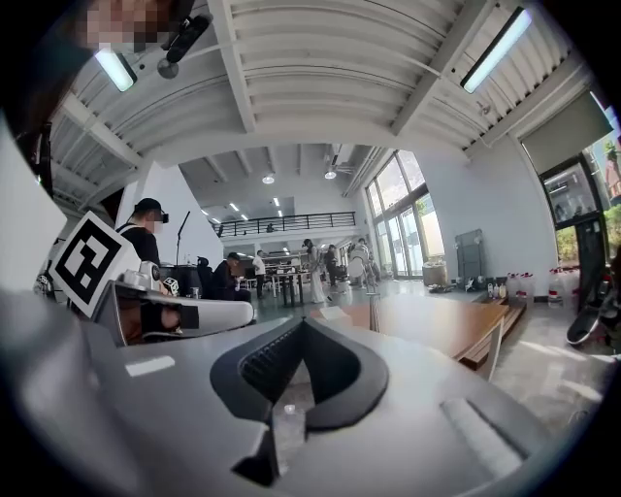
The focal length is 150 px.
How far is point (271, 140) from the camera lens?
1.563 metres

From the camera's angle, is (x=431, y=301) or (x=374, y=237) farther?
(x=374, y=237)

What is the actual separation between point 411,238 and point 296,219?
5111mm

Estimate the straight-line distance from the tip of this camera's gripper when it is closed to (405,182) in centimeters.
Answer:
573.6

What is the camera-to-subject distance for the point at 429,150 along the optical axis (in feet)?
5.699

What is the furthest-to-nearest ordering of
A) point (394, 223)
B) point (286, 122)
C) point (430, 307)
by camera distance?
point (394, 223)
point (286, 122)
point (430, 307)

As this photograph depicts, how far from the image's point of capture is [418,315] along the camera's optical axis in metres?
0.746

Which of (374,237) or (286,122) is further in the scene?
(374,237)

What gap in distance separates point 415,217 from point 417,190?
862 millimetres

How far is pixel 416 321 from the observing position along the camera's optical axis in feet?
2.221

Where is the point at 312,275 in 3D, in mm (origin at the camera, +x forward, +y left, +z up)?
(3712, -136, -749)

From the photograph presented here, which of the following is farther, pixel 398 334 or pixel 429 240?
pixel 429 240

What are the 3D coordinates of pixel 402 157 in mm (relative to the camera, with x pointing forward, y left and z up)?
(4123, -3282, 3066)

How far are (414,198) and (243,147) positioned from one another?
15.873 feet

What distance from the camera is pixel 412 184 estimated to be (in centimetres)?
394.1

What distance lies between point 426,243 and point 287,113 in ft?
15.721

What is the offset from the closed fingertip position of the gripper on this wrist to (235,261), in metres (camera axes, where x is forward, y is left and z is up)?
(2.305, 1.258, -0.220)

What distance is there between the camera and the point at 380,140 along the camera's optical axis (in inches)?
64.49

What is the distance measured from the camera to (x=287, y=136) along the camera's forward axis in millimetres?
1543

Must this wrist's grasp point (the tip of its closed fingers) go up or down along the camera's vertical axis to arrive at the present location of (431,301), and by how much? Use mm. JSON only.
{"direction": "down", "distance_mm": 384}

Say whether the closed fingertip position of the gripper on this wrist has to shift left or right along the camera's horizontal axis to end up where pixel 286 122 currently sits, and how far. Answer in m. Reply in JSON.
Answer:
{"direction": "left", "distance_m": 0.247}

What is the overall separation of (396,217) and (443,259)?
2.408 metres

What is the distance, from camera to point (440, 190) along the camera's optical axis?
275.1 cm

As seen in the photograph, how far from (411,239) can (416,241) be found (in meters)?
0.224

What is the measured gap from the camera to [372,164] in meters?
5.404

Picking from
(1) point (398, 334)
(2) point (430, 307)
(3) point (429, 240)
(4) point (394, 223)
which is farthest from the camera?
(4) point (394, 223)

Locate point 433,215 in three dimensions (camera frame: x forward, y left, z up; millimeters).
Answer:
(3388, -3578, 856)
